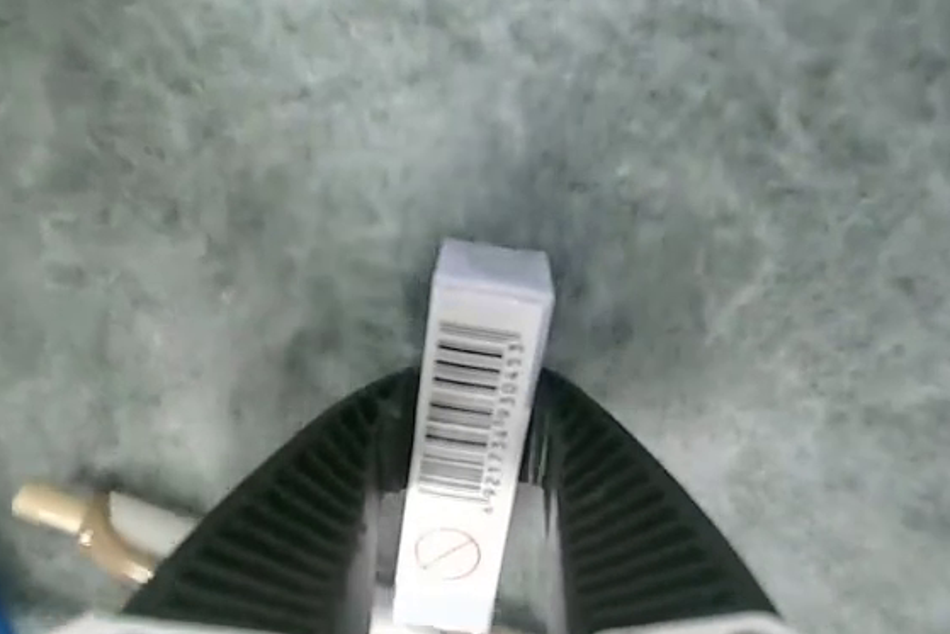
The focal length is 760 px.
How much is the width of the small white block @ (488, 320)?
0.6 inches

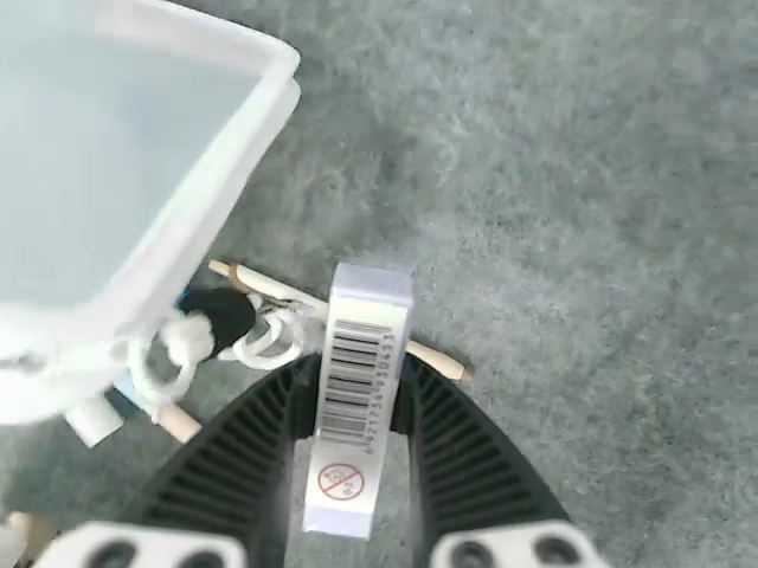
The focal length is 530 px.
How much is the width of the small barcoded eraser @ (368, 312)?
0.7 inches

